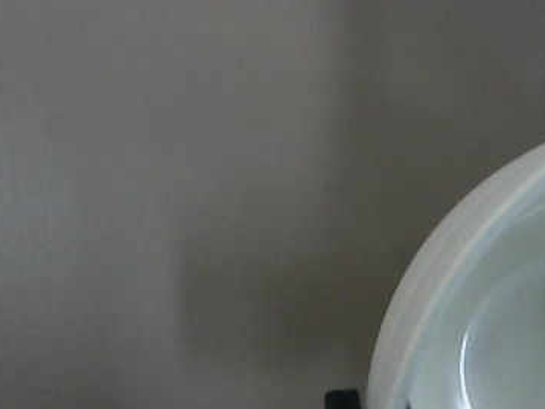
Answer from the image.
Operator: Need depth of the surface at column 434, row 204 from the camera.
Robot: 202 mm
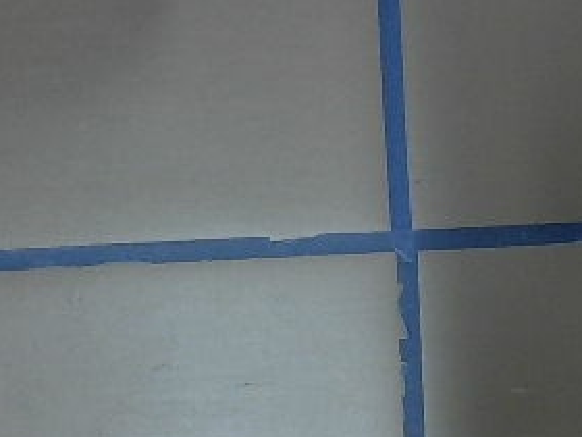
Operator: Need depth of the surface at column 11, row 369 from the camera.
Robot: 480 mm
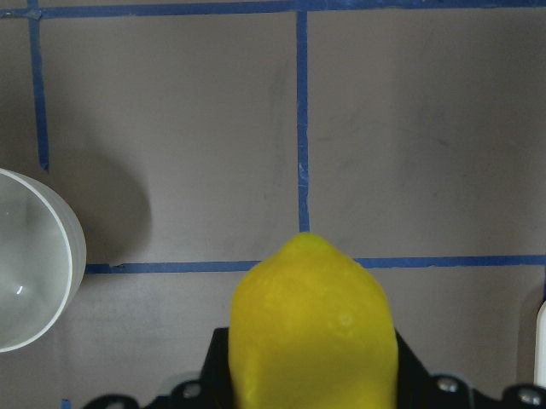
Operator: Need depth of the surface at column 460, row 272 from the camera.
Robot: 385 mm
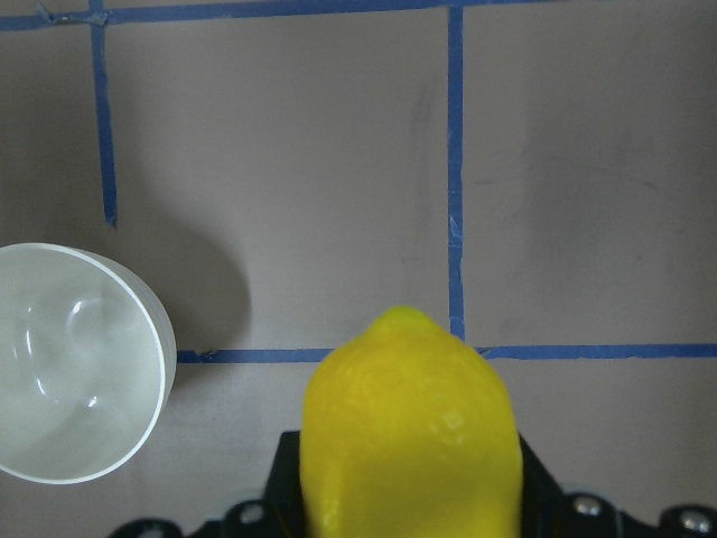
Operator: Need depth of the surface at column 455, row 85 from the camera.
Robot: 348 mm
